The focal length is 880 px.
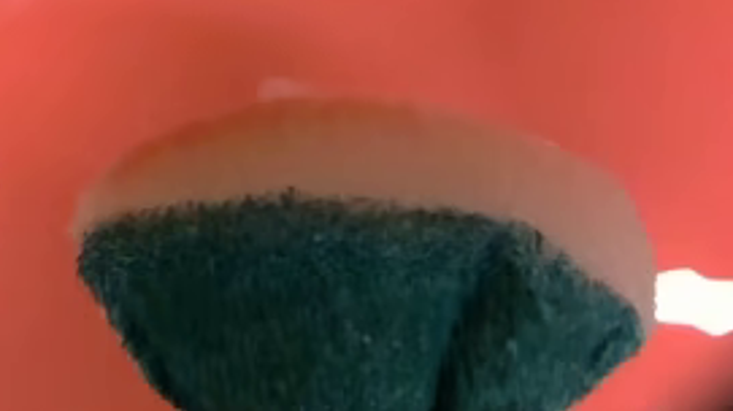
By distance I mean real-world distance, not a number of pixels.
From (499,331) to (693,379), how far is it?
123 mm

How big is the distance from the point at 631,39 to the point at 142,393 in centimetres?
12.2

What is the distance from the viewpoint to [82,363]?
17.8 centimetres

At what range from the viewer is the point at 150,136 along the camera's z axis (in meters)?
0.174

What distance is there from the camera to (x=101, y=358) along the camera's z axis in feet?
0.585

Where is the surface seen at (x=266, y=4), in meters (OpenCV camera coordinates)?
(-0.020, -0.040, 0.172)

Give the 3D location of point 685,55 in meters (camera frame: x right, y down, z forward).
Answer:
(0.063, -0.030, 0.176)

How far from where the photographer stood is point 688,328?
0.182m

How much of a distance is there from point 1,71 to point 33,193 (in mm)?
25

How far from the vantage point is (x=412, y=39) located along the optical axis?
0.174 metres

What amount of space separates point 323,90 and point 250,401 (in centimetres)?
10.7

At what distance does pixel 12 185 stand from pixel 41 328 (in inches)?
1.17

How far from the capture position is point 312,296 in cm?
7.5

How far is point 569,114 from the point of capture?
0.177 metres

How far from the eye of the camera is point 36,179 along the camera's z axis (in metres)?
0.174

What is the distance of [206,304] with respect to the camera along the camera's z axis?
3.00 inches

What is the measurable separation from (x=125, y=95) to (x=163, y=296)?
0.105 metres

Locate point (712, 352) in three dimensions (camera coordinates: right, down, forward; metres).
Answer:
(0.071, 0.030, 0.183)
